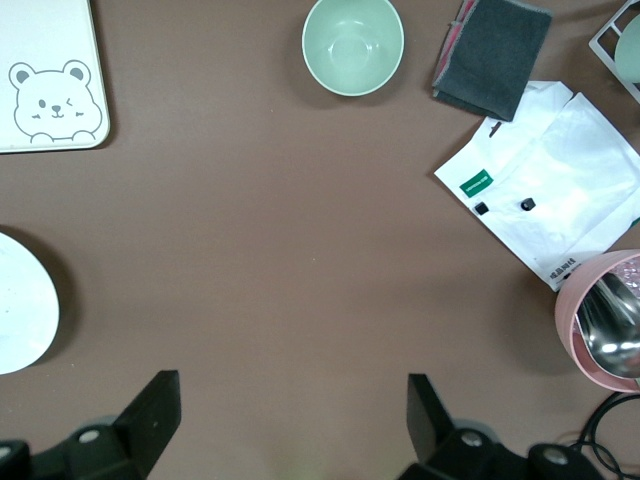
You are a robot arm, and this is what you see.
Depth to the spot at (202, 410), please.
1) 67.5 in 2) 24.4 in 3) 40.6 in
2)
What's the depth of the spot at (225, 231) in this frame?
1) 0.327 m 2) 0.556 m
2)
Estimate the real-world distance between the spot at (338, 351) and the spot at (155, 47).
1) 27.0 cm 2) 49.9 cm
2)
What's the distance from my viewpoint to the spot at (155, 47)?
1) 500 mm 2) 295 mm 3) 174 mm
1)
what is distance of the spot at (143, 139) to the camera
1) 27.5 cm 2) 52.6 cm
2)
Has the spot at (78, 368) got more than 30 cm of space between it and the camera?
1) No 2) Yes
2)
